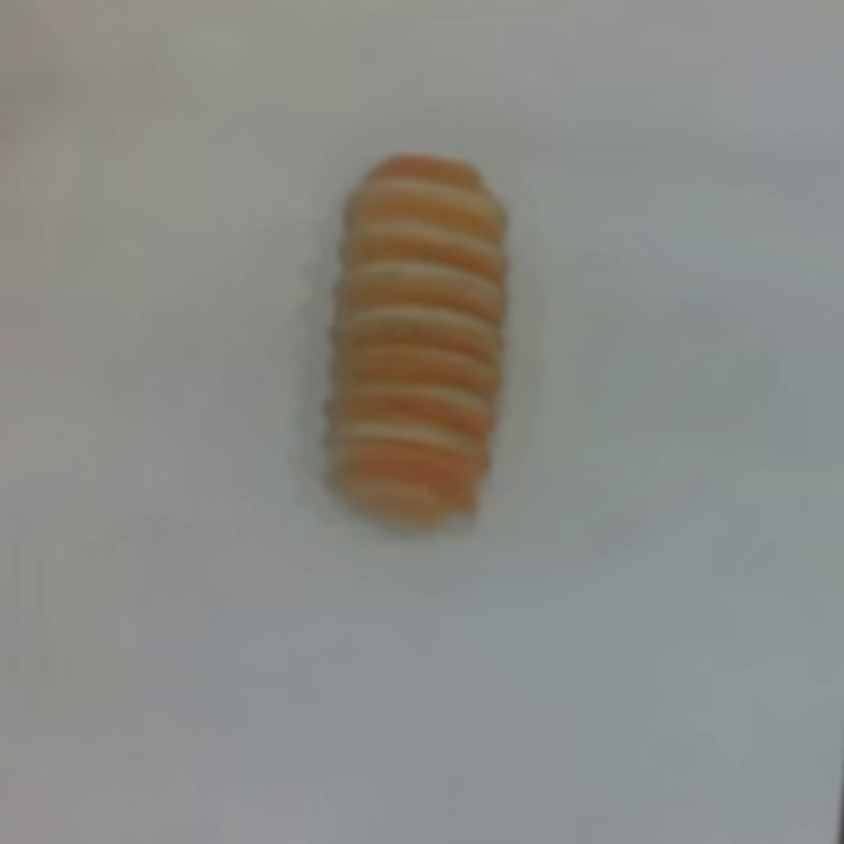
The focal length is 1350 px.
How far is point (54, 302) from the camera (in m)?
0.510
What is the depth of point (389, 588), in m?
0.486
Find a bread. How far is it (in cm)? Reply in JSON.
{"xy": [418, 333], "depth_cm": 48.0}
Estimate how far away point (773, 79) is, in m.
0.590
